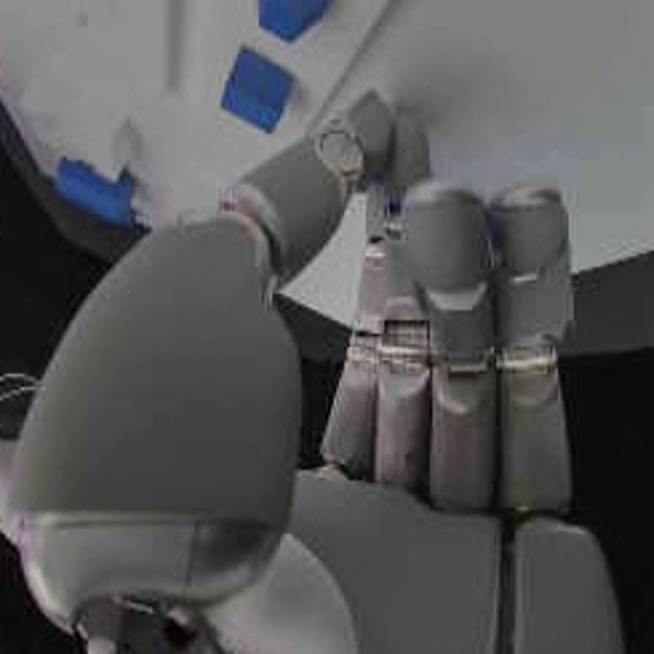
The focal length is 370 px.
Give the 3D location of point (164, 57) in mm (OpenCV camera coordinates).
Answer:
(-68, -89, 125)

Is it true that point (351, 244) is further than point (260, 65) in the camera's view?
Yes

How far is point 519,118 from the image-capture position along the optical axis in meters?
0.113

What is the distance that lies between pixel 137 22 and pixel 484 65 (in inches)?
5.22

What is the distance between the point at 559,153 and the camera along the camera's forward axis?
0.390ft

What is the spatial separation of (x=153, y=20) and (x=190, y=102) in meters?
0.049

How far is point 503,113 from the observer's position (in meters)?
0.114

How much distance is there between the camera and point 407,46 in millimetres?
104

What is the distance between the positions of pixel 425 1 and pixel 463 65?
0.024 meters

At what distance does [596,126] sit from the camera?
0.332ft

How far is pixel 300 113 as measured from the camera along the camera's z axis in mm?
135

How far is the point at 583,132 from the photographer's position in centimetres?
10.6

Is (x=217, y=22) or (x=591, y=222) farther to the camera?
(x=591, y=222)

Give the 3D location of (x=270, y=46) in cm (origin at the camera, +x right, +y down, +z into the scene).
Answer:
(-1.9, -7.8, 10.9)

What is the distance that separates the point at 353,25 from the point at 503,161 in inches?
3.10

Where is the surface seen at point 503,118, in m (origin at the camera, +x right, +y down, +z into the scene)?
(0.066, -0.059, 0.116)

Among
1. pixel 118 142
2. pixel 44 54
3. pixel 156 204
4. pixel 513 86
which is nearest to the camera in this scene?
pixel 513 86

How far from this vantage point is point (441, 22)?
0.304ft

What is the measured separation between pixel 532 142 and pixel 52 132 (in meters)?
0.284

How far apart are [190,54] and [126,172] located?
6.10 inches

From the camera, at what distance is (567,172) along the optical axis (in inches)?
4.91

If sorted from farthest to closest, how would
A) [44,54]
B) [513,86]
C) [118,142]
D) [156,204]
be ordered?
[156,204] > [118,142] > [44,54] > [513,86]
